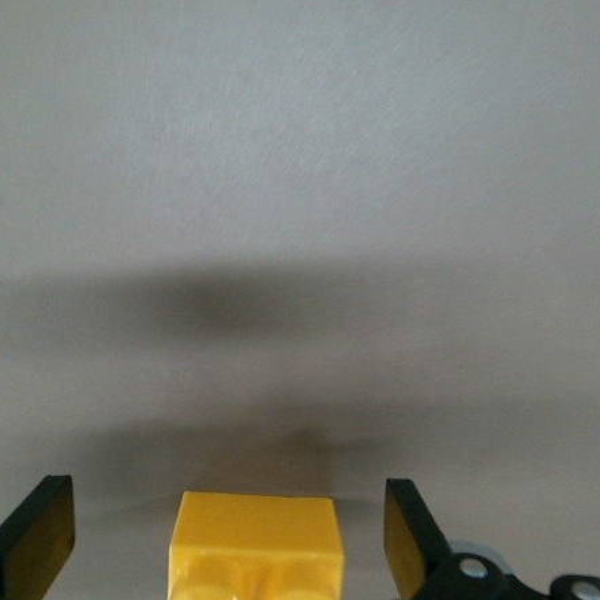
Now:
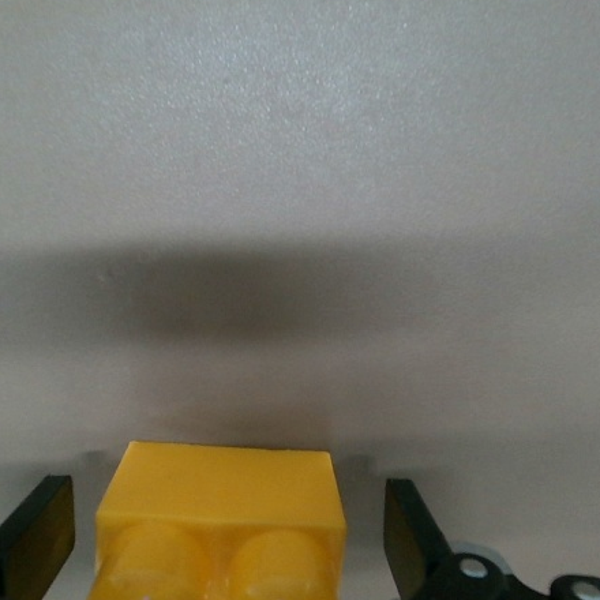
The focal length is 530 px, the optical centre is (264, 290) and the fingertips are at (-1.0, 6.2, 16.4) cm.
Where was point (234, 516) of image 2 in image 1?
[263, 548]
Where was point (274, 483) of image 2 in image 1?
[291, 523]
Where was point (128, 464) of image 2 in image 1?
[186, 508]
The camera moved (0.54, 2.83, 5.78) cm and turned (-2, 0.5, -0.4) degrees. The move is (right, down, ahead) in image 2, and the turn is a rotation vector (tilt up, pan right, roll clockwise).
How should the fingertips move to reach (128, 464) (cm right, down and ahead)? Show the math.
In image 1: (186, 508)
Lens distortion: small
Without the rotation = (186, 508) rotated by (2, -0.5, 0.4) degrees = (181, 486)
Parallax in x = 181 - 128 = 53 px
Pixels from centre = 181 - 264 = -83 px
Depth = (focal length * move right - pixels from centre * move ahead) / parallax = (530 * 0.54 - (-83) * 5.78) / 53 = (286.2 - (-479.74)) / 53 = 765.94 / 53 = 14.5 cm
Right of the camera = (x - centre x) * depth / focal length = (128 - 264) * 14.5 / 530 = -3.7 cm
Down from the camera = (y - centre y) * depth / focal length = (464 - 290) * 14.5 / 530 = 4.8 cm
From the fingertips = (right, down, depth) - fingertips = (-3.7, 4.8, 14.5) - (-1.0, 6.2, 16.4) = (-2.7, -1.4, -1.9) cm
Between the fingers? maybe
